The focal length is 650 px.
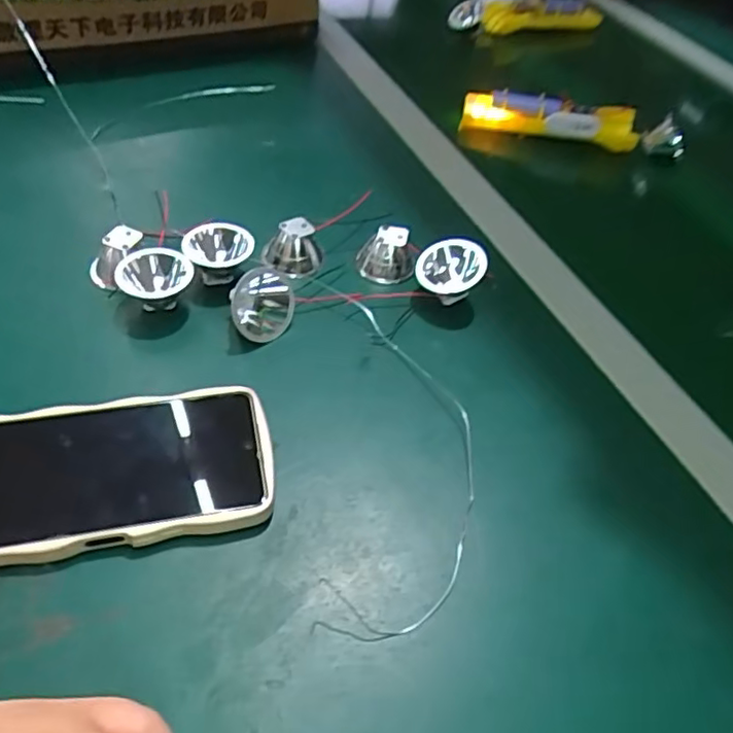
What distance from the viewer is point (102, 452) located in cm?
31.9

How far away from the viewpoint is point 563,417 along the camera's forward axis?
37.7 centimetres

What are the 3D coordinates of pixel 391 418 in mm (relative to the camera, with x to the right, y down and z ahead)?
(14, 30, 369)

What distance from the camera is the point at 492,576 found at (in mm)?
310

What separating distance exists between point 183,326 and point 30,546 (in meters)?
0.158

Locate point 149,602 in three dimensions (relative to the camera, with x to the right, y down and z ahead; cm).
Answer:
(-9.6, 10.5, 28.7)

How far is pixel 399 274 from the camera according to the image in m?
0.450

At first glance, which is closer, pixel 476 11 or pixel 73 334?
pixel 73 334

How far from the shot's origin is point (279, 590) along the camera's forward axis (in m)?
0.296

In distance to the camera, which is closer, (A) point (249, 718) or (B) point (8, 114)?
(A) point (249, 718)

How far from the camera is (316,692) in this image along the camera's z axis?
0.268 metres

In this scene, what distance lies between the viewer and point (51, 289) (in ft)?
1.360

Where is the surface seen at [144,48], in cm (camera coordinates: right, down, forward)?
(-21.2, -30.3, 61.7)

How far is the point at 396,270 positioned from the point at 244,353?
0.412 ft

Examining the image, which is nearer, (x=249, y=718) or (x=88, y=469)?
(x=249, y=718)

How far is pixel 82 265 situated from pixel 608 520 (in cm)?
35.6

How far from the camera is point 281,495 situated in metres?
0.326

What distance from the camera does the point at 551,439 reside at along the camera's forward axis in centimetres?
36.8

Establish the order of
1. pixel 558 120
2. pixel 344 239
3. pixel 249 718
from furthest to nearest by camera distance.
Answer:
1. pixel 558 120
2. pixel 344 239
3. pixel 249 718

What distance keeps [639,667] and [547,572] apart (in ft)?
0.182

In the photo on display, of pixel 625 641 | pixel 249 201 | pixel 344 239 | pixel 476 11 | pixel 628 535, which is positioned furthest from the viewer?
pixel 476 11

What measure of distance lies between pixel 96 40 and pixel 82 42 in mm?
12

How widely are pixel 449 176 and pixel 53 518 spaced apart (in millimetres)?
428
